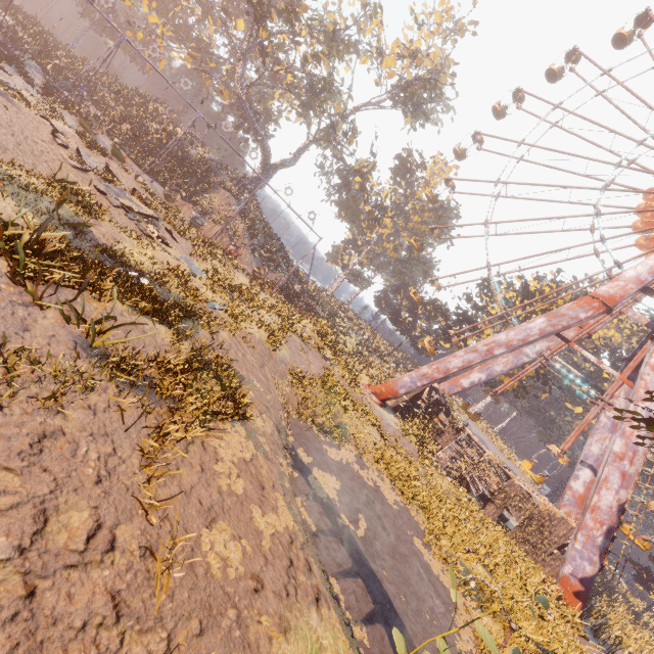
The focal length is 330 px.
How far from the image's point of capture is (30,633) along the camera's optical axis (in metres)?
2.81

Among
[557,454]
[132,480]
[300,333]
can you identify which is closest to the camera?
[132,480]

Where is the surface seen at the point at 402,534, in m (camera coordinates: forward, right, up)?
(11.20, 2.57, -7.12)

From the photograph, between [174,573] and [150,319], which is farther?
[150,319]

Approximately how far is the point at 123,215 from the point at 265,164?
91.5 feet

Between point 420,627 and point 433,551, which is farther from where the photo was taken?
point 433,551

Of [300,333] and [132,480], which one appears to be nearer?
[132,480]

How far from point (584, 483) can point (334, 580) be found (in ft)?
84.4

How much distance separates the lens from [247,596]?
15.2 ft

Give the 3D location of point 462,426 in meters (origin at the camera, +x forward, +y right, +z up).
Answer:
(24.06, 9.96, -7.33)

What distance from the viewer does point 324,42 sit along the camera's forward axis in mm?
34719

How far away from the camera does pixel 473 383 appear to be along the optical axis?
29.3 m

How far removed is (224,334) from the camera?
11523 millimetres

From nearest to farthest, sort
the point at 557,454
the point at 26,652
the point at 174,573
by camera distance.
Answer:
the point at 26,652
the point at 174,573
the point at 557,454

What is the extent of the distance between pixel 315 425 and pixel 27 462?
9.38 metres

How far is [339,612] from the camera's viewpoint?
236 inches

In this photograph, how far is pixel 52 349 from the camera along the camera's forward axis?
5.32 m

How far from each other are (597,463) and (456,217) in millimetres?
42555

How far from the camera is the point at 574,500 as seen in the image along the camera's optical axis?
2380 centimetres

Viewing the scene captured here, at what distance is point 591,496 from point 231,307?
2214 centimetres

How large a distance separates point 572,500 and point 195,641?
29450 millimetres

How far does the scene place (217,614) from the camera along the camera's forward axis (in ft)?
13.4

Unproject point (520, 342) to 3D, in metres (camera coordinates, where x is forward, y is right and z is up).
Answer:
(22.33, 13.22, -1.08)
